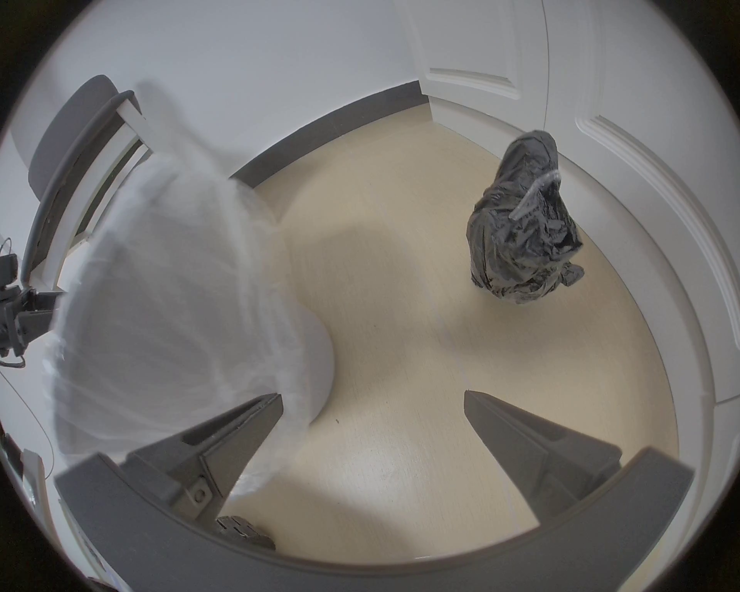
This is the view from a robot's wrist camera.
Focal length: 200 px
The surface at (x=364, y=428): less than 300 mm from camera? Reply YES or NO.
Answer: YES
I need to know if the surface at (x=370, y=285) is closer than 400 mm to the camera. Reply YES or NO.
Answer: YES
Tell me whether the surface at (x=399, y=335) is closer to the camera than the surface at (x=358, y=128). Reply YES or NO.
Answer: YES
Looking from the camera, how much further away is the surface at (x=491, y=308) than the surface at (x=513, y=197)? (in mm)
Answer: 107 mm
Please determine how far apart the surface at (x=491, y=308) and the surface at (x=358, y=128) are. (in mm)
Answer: 745 mm
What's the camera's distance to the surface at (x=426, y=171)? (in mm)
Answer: 351 mm
